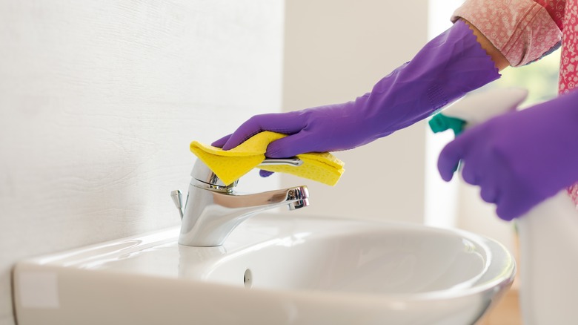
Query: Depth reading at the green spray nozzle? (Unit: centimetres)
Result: I'd estimate 103.5 cm.
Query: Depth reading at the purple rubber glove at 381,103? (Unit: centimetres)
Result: I'd estimate 105.8 cm.
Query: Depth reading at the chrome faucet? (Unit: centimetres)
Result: I'd estimate 103.3 cm.
